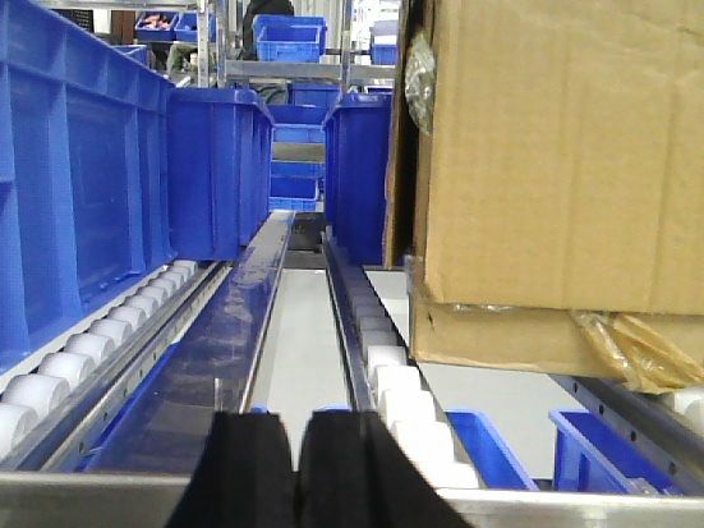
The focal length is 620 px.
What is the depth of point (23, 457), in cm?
25.0
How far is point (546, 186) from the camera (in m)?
0.297
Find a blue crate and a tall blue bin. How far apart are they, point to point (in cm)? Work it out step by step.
Blue crate: pixel (15, 179), depth ≈ 28.2 cm
Tall blue bin: pixel (355, 124), depth ≈ 62.0 cm
Difference across the image ≈ 21.7 cm
Depth difference = 62.0 - 28.2 = 33.8 cm
Total distance = sqrt(difference across the image^2 + depth difference^2) = sqrt(21.7^2 + 33.8^2) = 40.2 cm
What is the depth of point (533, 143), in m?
0.295
